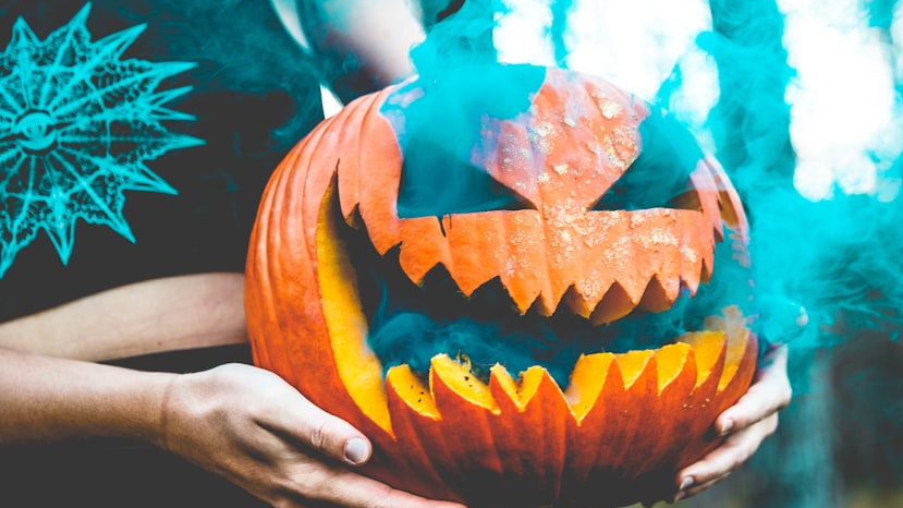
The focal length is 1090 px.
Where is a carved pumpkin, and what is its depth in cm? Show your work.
Location: (508, 288)
Edge pixels: (259, 214), (752, 362)
Size in pixels = √((752 - 259)² + (362 - 214)²) = 515 px
Real size ≈ 25.5 cm
Distance from the camera = focal length × real size / size in pixels = 1090 × 25.5 / 515 = 54.0 cm
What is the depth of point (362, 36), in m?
0.678
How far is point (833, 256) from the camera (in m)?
0.679
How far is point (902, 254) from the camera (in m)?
0.719
